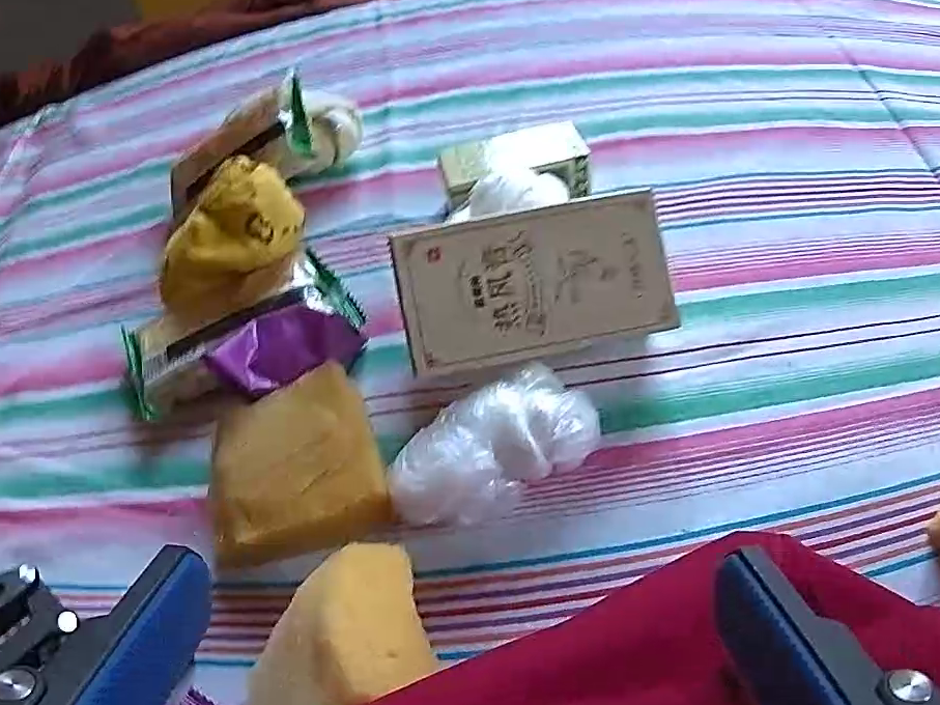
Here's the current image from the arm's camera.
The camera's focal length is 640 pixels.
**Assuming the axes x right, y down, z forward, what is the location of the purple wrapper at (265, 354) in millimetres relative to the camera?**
(-74, -4, 233)

